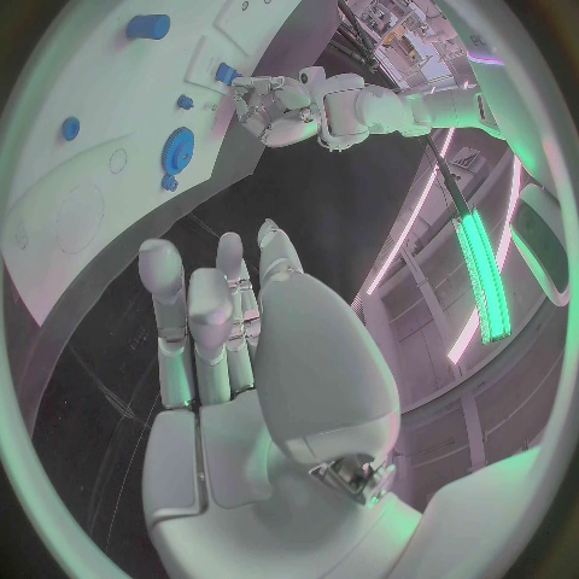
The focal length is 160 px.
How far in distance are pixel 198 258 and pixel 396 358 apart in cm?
237.5

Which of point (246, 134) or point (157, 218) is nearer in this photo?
point (157, 218)

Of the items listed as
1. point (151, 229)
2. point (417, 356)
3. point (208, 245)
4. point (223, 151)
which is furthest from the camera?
point (417, 356)

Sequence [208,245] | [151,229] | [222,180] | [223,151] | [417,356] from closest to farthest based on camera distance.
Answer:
[151,229], [223,151], [222,180], [208,245], [417,356]

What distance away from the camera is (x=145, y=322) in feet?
1.816

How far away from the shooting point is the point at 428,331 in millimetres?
1708

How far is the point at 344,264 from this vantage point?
1131 mm

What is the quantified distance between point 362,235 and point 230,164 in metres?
0.942

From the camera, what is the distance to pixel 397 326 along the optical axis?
7.231ft

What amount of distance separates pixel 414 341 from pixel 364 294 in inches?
37.85

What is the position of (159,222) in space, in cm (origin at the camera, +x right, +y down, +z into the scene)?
(-23.3, -10.0, 24.5)

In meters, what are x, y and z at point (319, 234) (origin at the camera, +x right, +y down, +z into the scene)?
(0.230, -0.285, 1.027)

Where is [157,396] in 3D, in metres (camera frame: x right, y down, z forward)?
(-0.558, 0.380, 0.531)

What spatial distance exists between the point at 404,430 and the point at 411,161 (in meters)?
1.930

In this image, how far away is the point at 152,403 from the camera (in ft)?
1.624

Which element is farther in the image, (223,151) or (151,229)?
(223,151)

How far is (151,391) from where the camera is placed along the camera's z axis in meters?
0.505

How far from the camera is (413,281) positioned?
2.181 m

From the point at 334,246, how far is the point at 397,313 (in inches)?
78.82

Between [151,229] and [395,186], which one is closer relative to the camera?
[151,229]

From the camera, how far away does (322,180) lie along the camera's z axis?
0.881 m

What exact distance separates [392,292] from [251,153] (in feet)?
9.431

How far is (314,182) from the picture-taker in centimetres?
88.4
